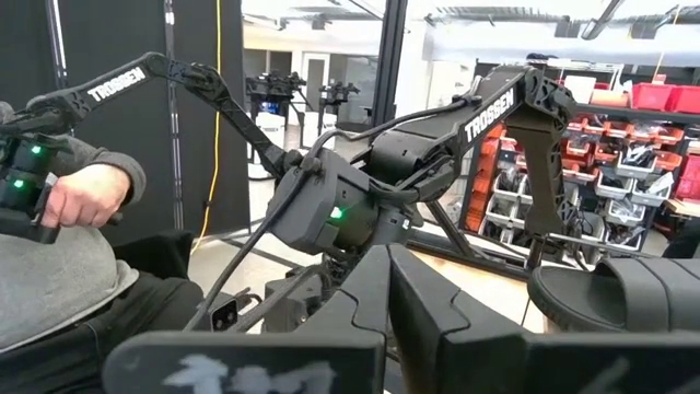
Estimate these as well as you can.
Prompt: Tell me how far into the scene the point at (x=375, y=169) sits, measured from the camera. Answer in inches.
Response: The point at (x=375, y=169) sits about 12.8 in away.

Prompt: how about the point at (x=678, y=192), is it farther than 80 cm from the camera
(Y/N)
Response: Y.

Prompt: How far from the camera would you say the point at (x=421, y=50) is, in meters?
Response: 4.682 m from the camera.

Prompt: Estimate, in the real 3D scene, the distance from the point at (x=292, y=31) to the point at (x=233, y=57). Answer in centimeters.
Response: Looks like 283.0 cm.

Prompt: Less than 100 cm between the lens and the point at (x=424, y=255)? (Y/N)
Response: Y.

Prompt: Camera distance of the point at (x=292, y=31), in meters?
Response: That's 4.766 m.

